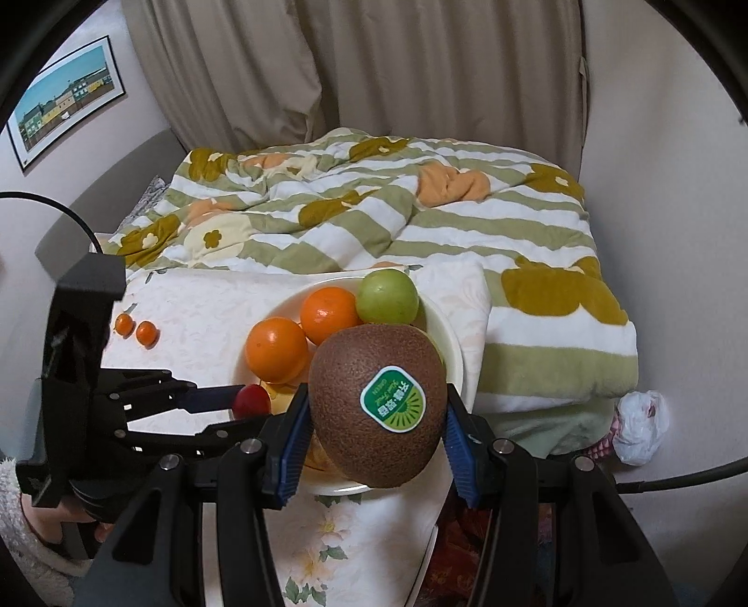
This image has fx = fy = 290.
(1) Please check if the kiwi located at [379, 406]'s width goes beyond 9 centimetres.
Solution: Nope.
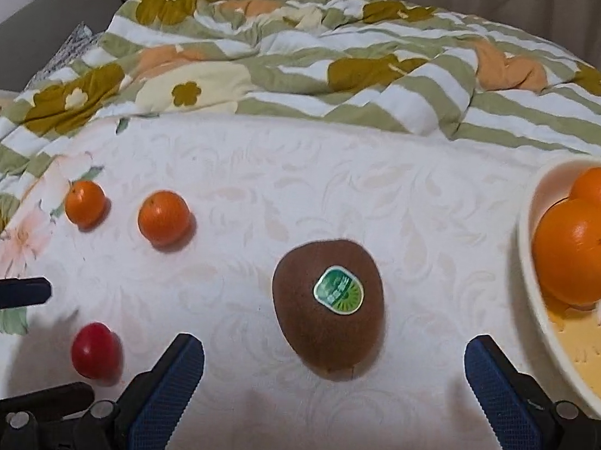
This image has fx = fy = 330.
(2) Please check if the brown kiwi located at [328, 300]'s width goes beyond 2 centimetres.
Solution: Yep.
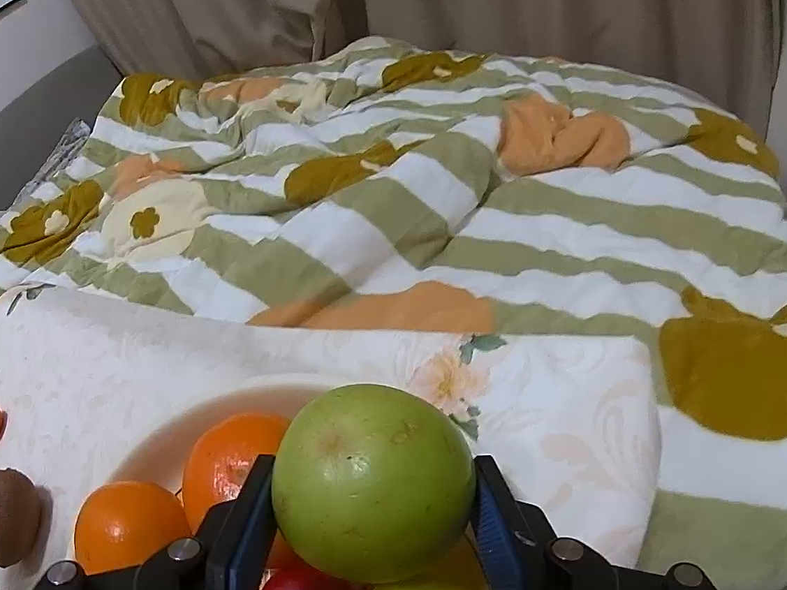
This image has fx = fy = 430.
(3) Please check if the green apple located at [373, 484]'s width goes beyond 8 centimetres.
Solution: Nope.
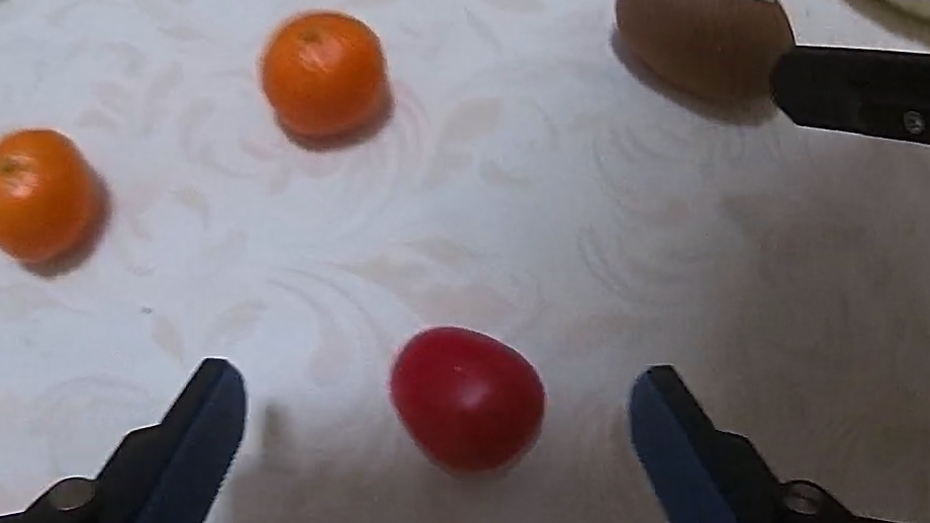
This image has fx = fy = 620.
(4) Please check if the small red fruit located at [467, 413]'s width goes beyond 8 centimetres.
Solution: Nope.
